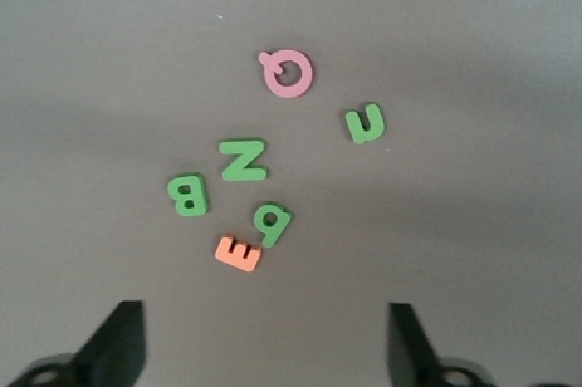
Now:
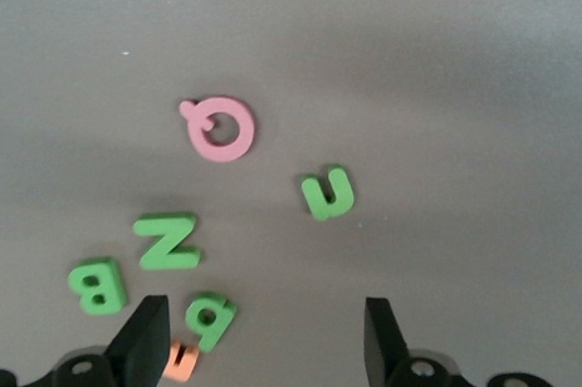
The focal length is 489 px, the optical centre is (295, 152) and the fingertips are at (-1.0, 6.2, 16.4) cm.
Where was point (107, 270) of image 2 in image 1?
[197, 181]
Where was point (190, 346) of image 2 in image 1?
[254, 245]
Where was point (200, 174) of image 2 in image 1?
[270, 107]
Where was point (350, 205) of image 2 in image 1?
[381, 133]
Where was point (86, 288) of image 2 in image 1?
[180, 195]
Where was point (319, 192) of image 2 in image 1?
[358, 122]
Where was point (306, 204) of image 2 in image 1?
[348, 131]
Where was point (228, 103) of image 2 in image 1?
[294, 54]
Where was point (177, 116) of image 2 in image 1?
[256, 63]
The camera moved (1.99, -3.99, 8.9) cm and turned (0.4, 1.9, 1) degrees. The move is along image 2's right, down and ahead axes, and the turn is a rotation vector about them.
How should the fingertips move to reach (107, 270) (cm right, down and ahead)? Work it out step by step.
In image 1: (197, 181)
Lens distortion: small
Corrected for the turn = (197, 181) rotated by (-0.4, -1.9, -1) degrees = (181, 187)
Disparity in y = 187 - 270 = -83 px
Pixels from centre = 187 - 152 = 35 px
Depth = (focal length * move down - pixels from centre * move ahead) / disparity = (489 * (-3.99) - 35 * 8.9) / (-83) = (-1951.11 - 311.5) / (-83) = -2262.61 / (-83) = 27.3 cm
Right of the camera = (x - centre x) * depth / focal length = (107 - 295) * 27.3 / 489 = -10.5 cm
Down from the camera = (y - centre y) * depth / focal length = (270 - 152) * 27.3 / 489 = 6.6 cm
From the fingertips = (right, down, depth) - fingertips = (-10.5, 6.6, 27.3) - (-1.0, 6.2, 16.4) = (-9.5, 0.4, 10.9) cm
Between the fingers? no
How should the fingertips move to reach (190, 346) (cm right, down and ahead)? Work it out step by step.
In image 1: (254, 245)
Lens distortion: small
Corrected for the turn = (254, 245) rotated by (-0.4, -1.9, -1) degrees = (239, 250)
Disparity in y = 250 - 346 = -96 px
Pixels from centre = 250 - 152 = 98 px
Depth = (focal length * move down - pixels from centre * move ahead) / disparity = (489 * (-3.99) - 98 * 8.9) / (-96) = (-1951.11 - 872.2) / (-96) = -2823.31 / (-96) = 29.4 cm
Right of the camera = (x - centre x) * depth / focal length = (190 - 295) * 29.4 / 489 = -6.3 cm
Down from the camera = (y - centre y) * depth / focal length = (346 - 152) * 29.4 / 489 = 11.7 cm
From the fingertips = (right, down, depth) - fingertips = (-6.3, 11.7, 29.4) - (-1.0, 6.2, 16.4) = (-5.3, 5.5, 13.0) cm
Between the fingers? no
